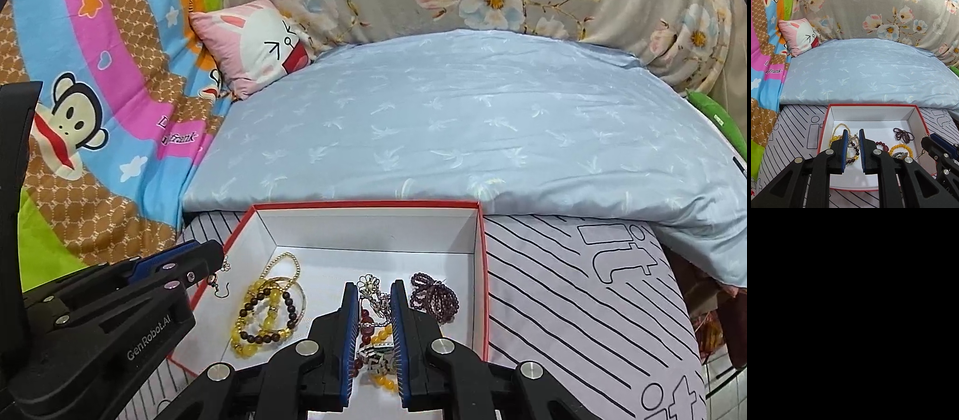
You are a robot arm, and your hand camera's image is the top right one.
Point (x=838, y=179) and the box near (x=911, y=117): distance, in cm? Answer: 24.5cm.
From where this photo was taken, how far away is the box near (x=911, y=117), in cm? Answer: 25.9cm.
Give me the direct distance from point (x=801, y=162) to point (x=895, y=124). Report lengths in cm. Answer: 26.3cm.
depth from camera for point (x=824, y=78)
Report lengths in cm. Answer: 37.0cm.
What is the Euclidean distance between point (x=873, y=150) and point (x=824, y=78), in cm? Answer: 34.8cm.
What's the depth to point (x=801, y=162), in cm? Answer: 6.1cm.
